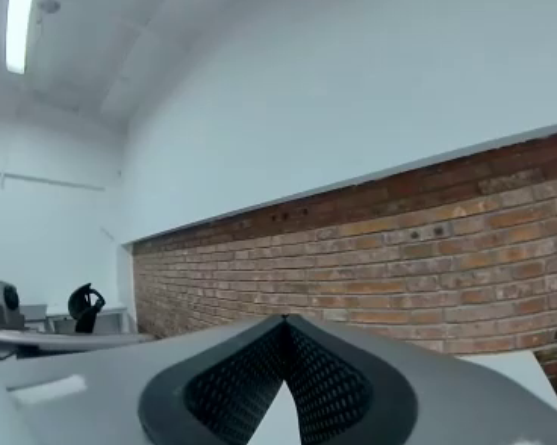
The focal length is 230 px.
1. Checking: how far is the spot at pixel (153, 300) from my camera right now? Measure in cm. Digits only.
198.1
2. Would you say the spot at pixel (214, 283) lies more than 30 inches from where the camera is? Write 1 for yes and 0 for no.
1
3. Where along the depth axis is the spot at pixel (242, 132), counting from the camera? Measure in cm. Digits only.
104.6
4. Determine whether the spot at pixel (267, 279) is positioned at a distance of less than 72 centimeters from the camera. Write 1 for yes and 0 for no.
0
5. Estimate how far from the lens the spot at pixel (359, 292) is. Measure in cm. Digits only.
80.6
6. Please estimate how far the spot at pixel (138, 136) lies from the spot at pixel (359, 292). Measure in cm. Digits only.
255.9
